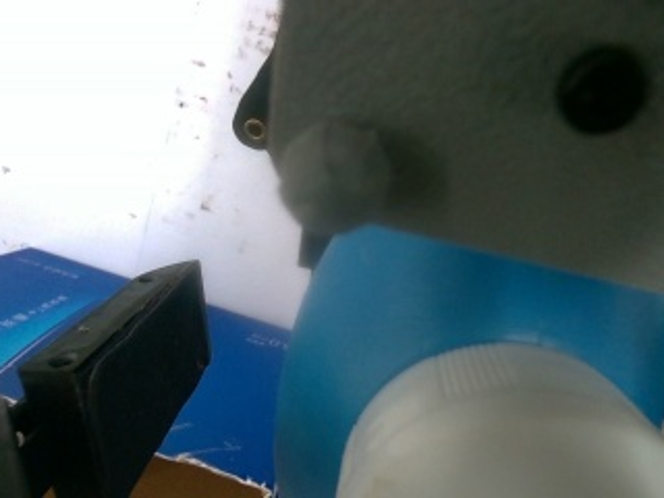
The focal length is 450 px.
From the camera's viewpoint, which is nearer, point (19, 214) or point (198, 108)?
point (198, 108)

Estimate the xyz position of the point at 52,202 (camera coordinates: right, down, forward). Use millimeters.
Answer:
(-217, -37, 368)

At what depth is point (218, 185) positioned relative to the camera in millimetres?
350

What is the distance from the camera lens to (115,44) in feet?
1.09

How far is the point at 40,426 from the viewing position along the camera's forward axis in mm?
80

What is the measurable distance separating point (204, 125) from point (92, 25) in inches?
4.02

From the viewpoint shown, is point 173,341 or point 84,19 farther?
point 84,19

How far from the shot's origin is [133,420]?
0.307ft

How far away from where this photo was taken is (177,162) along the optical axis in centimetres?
34.9

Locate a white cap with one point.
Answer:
(505,426)

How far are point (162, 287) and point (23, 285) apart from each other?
0.893 ft

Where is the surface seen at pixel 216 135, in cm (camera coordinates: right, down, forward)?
(-8.4, -8.4, 34.0)

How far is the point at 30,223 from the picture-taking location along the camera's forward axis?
1.228 feet

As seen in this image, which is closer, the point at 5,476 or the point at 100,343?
the point at 5,476

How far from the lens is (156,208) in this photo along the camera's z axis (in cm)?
35.9

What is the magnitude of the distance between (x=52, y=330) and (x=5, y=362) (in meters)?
0.04

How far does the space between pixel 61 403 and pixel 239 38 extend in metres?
0.30

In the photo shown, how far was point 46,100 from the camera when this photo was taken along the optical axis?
0.35m
